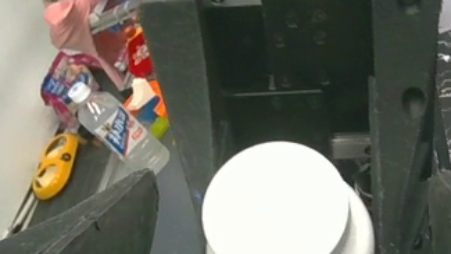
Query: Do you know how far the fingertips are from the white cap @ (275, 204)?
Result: 0.9 cm
